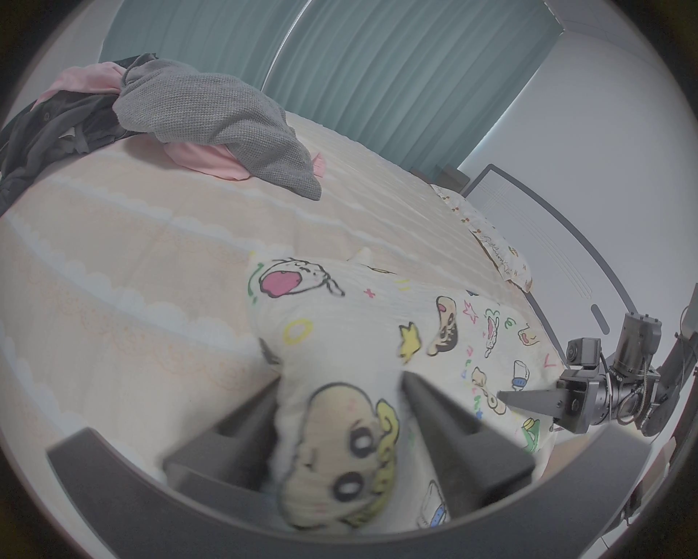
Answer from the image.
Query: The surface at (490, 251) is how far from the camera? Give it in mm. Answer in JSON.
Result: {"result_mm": 668}
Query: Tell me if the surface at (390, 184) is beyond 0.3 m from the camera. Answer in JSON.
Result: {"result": true}
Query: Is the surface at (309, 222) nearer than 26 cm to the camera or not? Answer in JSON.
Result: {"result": true}
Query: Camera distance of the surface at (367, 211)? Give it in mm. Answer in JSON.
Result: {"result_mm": 289}
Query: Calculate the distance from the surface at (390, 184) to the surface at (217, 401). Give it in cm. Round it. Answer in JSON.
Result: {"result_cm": 61}
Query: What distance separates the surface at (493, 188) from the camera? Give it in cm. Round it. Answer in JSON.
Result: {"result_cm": 105}
